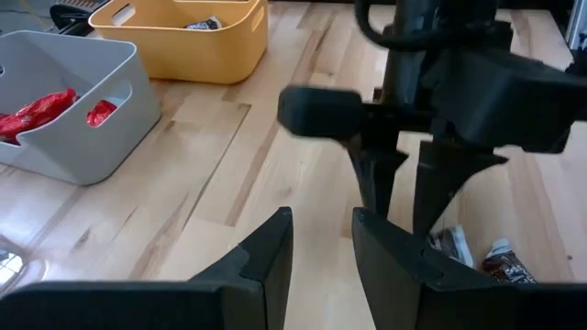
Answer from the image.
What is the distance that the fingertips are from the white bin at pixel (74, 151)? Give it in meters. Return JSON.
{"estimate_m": 0.256}

